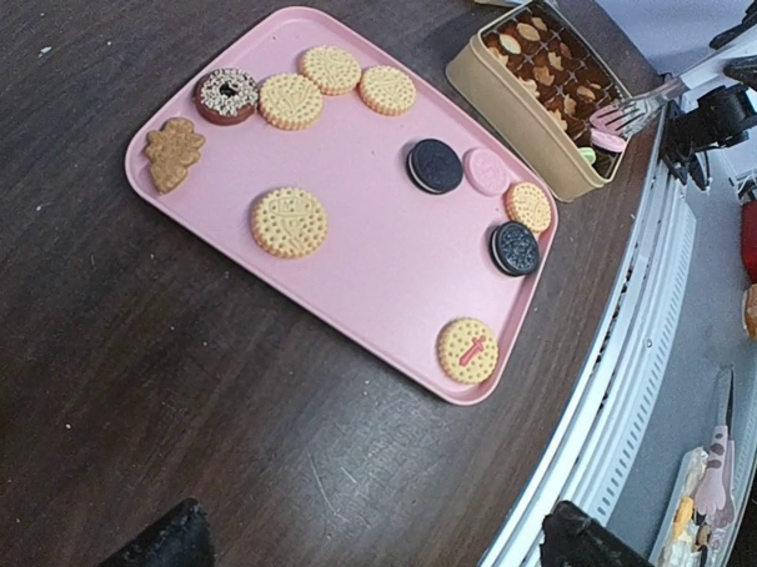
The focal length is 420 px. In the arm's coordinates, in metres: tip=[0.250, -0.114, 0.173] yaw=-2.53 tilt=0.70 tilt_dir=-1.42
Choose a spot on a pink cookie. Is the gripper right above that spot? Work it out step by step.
Pink cookie: pixel (485, 171)
Going straight down, the gripper lands at: (281, 444)
Error right in the image ≈ 0.157 m
Error up in the image ≈ 0.215 m
Image right, in the arm's axes = (cos(yaw), sin(yaw)) = (cos(-2.53), sin(-2.53)) = (-0.819, -0.574)
Image up, in the arm's axes = (-sin(yaw), cos(yaw)) = (0.574, -0.819)
Move = error right × image right + error up × image up = 0.157 × (-0.819, -0.574) + 0.215 × (0.574, -0.819) = (-0.005, -0.266) m
Target = tip + move = (0.250, -0.114) + (-0.005, -0.266) = (0.245, -0.380) m
Distance to move = √((-0.005)² + (-0.266)²) = 0.266 m
Lined up (within 0.02 m)? 0.266 ≥ 0.02, so no
